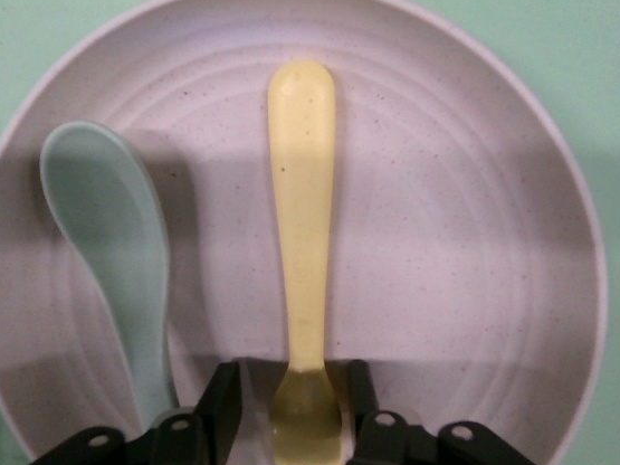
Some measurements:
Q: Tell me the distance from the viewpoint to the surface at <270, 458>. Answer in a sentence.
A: Judging by eye, the surface at <270, 458> is 6.4in from the camera.
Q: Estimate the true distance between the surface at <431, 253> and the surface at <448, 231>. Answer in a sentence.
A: Measured in 3D, the distance from the surface at <431, 253> to the surface at <448, 231> is 0.4in.
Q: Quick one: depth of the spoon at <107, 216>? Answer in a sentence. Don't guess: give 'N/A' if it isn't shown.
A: The camera sees the spoon at <107, 216> at a depth of 5.6in.
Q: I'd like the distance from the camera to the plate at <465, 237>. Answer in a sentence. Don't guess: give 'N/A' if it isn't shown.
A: The estimated depth of the plate at <465, 237> from the camera is 5.7in.
